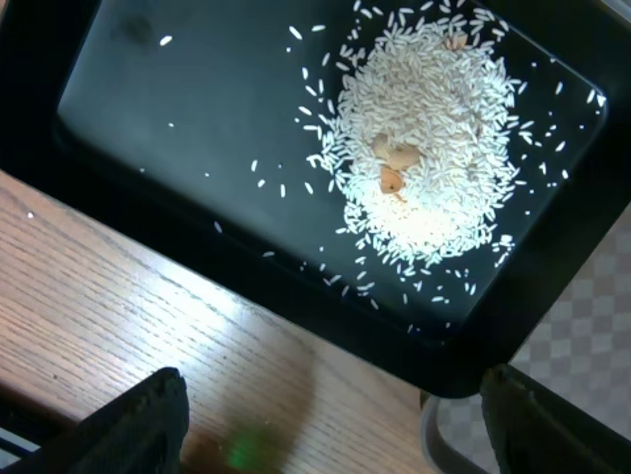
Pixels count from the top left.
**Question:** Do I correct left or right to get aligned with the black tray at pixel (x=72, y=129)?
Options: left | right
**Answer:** left

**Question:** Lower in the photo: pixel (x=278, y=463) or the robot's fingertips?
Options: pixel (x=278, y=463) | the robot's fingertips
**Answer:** pixel (x=278, y=463)

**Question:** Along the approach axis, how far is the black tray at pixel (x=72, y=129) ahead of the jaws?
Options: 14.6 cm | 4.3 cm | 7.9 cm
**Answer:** 14.6 cm

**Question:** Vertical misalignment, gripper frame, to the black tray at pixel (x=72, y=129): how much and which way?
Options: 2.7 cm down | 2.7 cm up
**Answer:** 2.7 cm up

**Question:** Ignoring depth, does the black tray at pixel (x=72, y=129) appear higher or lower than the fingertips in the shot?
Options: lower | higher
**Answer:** higher

